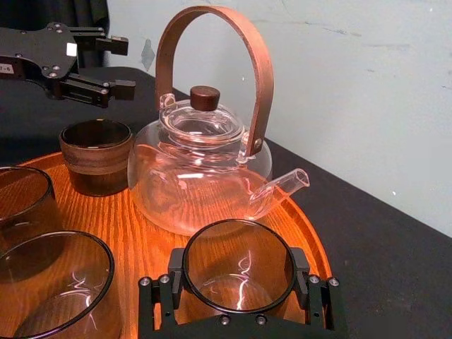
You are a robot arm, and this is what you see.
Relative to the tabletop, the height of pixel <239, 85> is 6.3 cm.
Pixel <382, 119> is 9.3 cm above the tabletop.
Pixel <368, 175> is 1.8 cm above the tabletop.
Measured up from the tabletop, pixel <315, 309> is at 8.1 cm.
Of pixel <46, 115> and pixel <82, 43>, pixel <82, 43> is higher.
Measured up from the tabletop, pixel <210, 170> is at 7.2 cm.
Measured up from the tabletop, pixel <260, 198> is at 5.4 cm.
